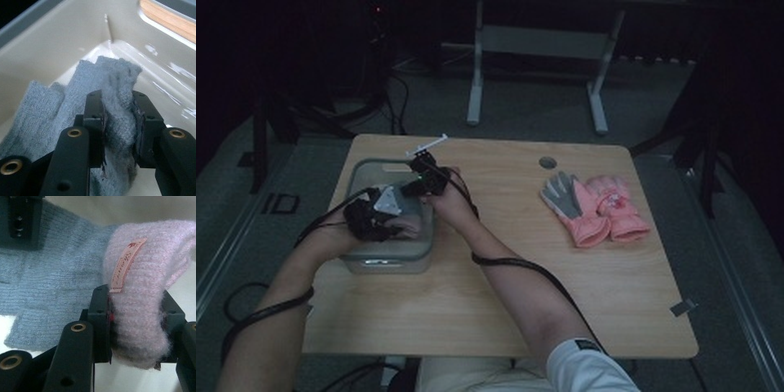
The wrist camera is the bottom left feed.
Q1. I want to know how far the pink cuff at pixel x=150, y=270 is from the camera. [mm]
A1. 81 mm

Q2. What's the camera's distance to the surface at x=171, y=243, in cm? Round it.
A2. 8 cm

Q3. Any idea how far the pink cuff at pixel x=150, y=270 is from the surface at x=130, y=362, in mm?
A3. 45 mm

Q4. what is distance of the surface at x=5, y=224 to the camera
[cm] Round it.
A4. 9 cm

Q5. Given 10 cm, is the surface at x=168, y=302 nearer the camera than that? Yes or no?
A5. yes

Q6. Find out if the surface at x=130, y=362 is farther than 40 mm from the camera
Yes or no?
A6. yes

